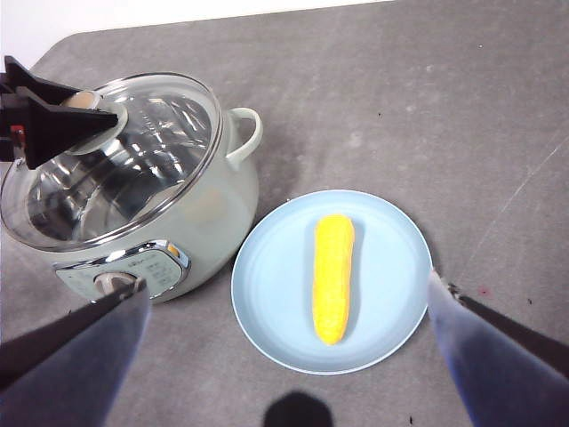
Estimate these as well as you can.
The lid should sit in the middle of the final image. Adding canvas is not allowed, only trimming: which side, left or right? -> right
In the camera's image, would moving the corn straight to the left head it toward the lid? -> yes
